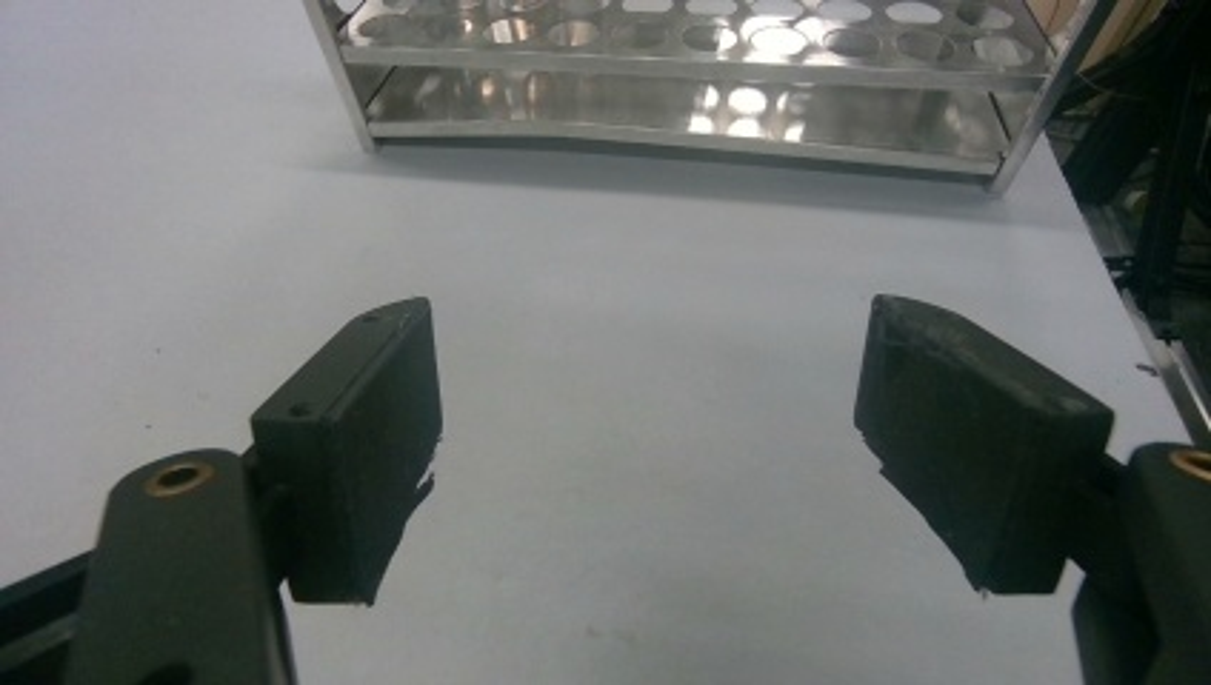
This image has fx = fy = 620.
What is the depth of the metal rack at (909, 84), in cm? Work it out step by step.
True size ≈ 23.9 cm
Edges: (344, 95), (1058, 95)
Apparent size = 1058 − 344 = 714 px
Depth = focal length × true size ÷ apparent size = 620 × 23.9 ÷ 714 = 20.8 cm
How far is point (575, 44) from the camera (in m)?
0.20
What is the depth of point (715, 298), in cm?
19.4
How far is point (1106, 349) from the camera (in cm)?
17.7
